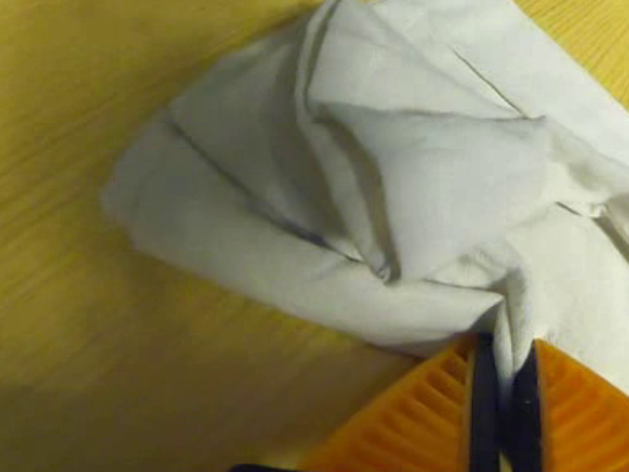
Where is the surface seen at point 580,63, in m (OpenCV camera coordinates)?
(0.123, -0.091, 0.209)

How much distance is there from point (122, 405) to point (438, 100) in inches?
5.66

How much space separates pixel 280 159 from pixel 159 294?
5.4cm

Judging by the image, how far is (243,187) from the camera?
0.144 metres

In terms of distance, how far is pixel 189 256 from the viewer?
13.5 centimetres

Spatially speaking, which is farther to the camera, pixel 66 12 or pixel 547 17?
pixel 547 17

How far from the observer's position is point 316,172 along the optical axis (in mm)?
148

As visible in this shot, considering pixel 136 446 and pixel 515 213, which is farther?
pixel 515 213

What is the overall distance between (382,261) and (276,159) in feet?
0.141

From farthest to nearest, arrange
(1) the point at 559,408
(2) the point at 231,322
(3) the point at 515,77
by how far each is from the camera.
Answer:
(3) the point at 515,77 > (2) the point at 231,322 > (1) the point at 559,408

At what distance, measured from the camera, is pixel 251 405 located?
0.419ft

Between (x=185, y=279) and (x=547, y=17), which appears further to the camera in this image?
(x=547, y=17)

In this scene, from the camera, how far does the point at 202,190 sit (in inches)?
5.57

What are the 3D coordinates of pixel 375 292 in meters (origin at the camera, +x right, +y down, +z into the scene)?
(0.016, 0.017, 0.141)

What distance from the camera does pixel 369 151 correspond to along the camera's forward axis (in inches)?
5.76

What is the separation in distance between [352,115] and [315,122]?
1.1 cm

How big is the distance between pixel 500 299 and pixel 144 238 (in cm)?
9.9

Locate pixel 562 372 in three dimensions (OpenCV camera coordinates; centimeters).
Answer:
(5.7, 4.1, 11.5)

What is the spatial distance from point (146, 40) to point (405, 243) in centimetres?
10.4

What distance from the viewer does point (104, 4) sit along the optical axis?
148 mm

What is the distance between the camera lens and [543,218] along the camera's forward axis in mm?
161

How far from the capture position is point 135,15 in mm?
150

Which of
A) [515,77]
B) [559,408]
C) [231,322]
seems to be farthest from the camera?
[515,77]
